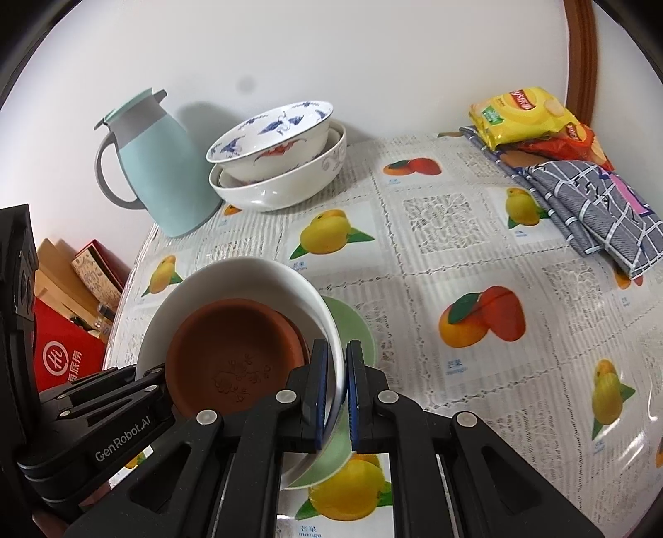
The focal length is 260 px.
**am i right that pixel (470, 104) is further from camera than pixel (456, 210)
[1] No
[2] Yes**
[2] Yes

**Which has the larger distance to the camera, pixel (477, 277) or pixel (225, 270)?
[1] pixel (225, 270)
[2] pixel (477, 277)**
[2] pixel (477, 277)

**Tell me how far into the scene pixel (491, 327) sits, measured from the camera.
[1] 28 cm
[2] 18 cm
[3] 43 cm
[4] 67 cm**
[2] 18 cm

